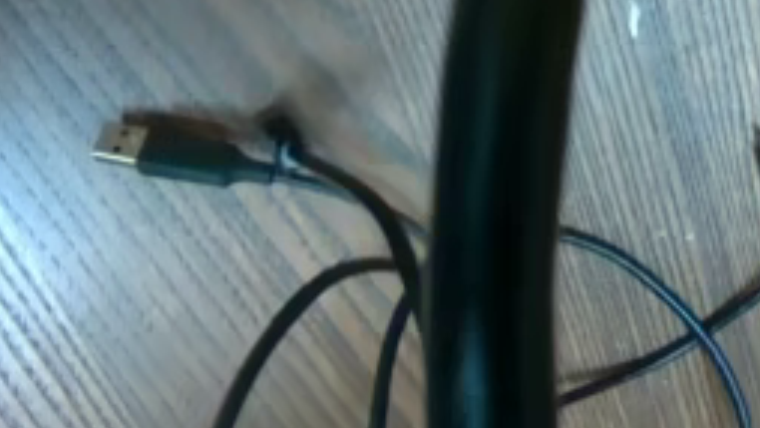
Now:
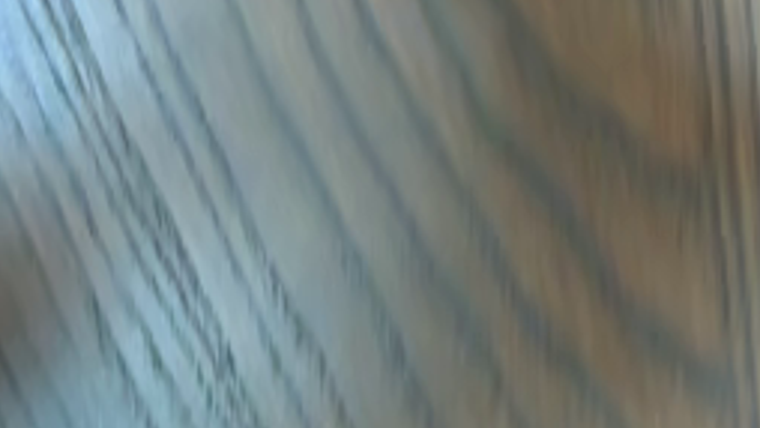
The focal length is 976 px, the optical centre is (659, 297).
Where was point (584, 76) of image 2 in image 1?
out of view
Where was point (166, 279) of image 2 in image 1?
out of view
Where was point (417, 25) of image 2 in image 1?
out of view
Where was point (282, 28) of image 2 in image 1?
out of view
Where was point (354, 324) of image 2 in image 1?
out of view
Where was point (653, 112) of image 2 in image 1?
out of view
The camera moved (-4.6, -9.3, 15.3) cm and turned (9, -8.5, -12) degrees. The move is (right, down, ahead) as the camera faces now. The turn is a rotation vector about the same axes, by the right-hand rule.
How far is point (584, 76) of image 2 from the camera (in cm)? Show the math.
In image 1: out of view, so can't triangulate
Depth by eye ≈ 13.4 cm
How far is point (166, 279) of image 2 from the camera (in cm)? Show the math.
In image 1: out of view, so can't triangulate
Depth by eye ≈ 14.0 cm
